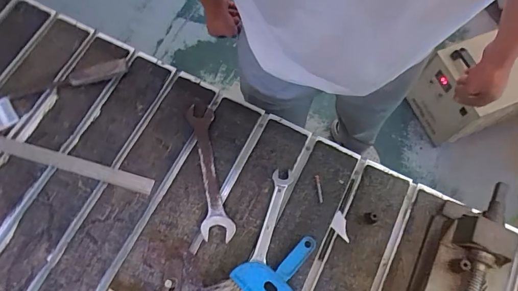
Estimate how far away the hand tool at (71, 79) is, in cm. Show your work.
Edge pixels: (5, 96), (128, 67)
Actual span across the view ≈ 24.2 cm
Span in the image = √((128 - 5)² + (96 - 67)²) = 126 px
Focal length ≈ 370 px
Distance from the camera = focal length × actual span / span in the image = 370 × 24.2 / 126 = 71.1 cm
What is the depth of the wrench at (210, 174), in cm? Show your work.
Edge pixels: (208, 107), (225, 242)
Actual span across the view ≈ 24.3 cm
Span in the image = √((225 - 208)² + (242 - 107)²) = 136 px
Distance from the camera = focal length × actual span / span in the image = 370 × 24.3 / 136 = 66.1 cm
